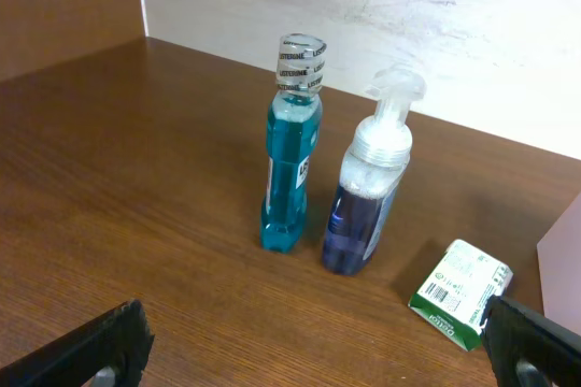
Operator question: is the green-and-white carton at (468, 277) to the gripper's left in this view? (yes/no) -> No
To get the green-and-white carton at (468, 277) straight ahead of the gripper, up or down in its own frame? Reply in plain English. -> Go down.
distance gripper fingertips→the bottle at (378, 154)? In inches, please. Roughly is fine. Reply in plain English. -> Something like 6 inches.
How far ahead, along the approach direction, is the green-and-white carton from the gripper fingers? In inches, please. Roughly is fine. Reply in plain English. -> 6 inches or so.
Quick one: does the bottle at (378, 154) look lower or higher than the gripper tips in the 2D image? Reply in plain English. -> The bottle at (378, 154) is higher in the 2D image.
